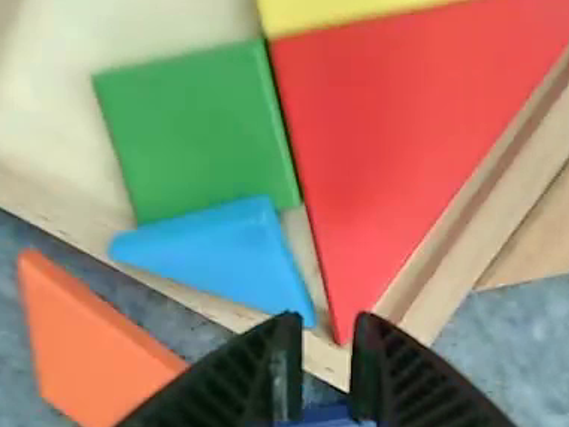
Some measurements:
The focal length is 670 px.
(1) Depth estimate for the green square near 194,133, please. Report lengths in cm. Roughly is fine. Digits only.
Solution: 14
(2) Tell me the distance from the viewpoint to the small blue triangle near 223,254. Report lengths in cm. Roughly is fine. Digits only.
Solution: 14
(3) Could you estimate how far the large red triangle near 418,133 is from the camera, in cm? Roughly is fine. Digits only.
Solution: 13
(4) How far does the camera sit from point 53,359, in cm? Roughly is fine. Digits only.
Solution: 16
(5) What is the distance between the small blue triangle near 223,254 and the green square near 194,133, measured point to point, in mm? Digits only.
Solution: 25
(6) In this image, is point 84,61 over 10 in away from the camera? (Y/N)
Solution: N
